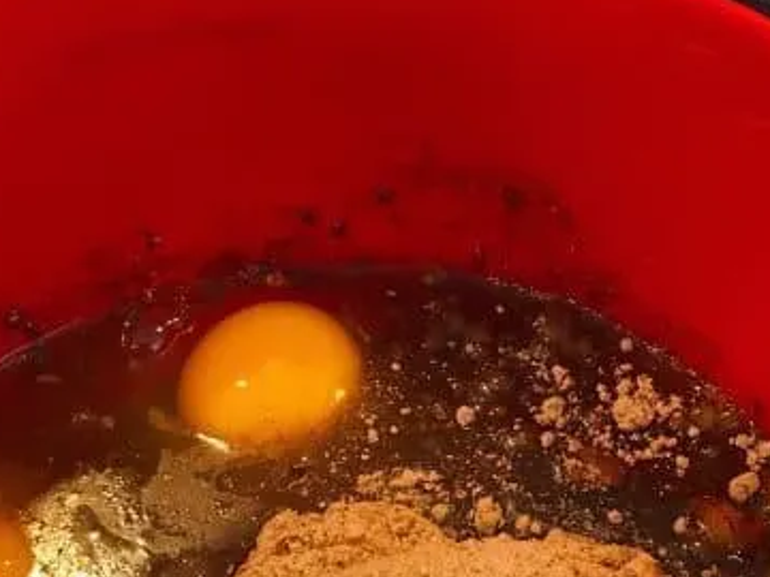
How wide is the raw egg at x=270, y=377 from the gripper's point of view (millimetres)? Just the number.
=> 39
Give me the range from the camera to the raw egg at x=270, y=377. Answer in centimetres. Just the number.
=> 48.1
